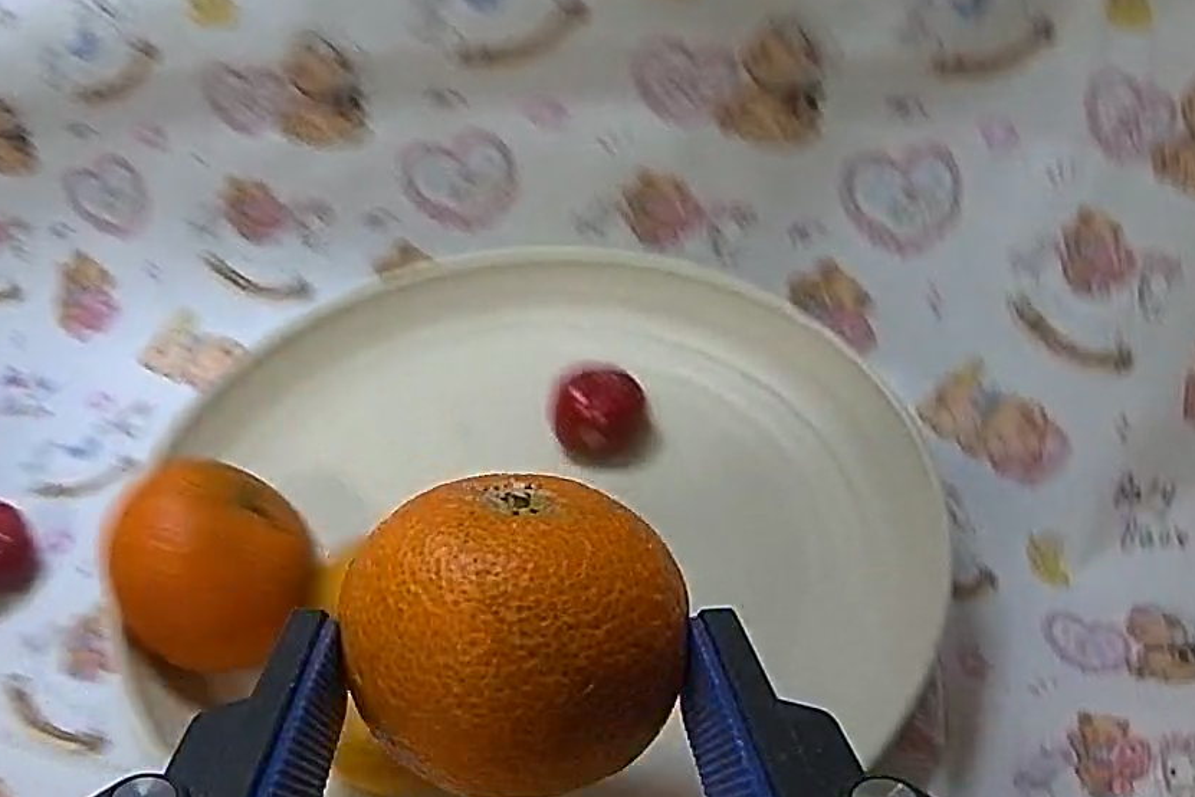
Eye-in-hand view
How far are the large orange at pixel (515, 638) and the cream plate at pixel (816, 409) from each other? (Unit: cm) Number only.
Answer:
14.5
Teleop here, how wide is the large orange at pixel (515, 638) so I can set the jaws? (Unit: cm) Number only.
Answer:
4.6
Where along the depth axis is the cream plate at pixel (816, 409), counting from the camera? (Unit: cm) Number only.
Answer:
22.2
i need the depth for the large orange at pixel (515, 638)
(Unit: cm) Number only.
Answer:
10.3
